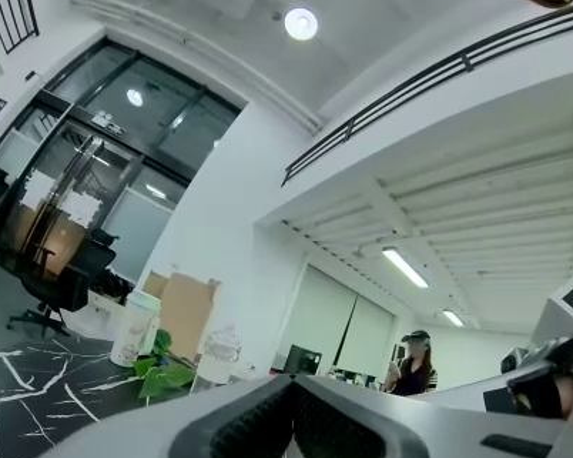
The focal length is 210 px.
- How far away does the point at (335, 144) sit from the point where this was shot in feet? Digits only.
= 9
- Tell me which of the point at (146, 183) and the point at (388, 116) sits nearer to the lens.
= point at (388, 116)
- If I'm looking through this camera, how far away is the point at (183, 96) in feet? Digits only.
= 12
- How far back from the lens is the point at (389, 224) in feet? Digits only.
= 8
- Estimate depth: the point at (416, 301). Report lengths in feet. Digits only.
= 15
